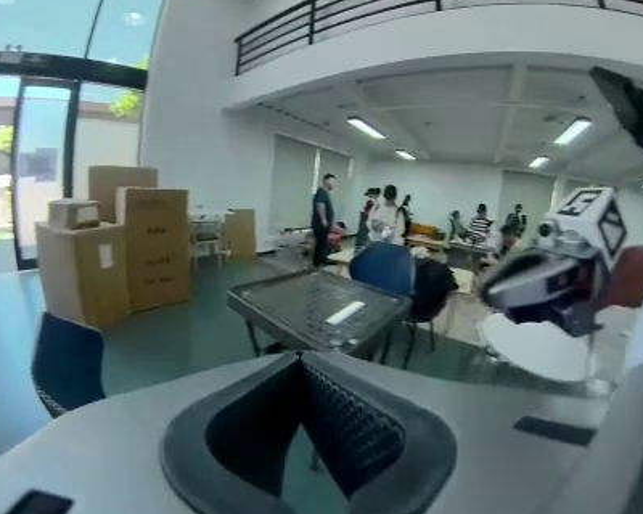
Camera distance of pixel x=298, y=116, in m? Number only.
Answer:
4.514
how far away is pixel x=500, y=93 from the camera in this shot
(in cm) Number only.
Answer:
237.6
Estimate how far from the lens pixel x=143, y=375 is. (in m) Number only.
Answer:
1.194
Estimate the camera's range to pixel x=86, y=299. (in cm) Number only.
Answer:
126.5
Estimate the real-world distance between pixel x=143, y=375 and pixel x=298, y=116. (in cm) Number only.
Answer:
497.6
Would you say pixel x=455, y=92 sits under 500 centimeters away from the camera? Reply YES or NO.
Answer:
YES
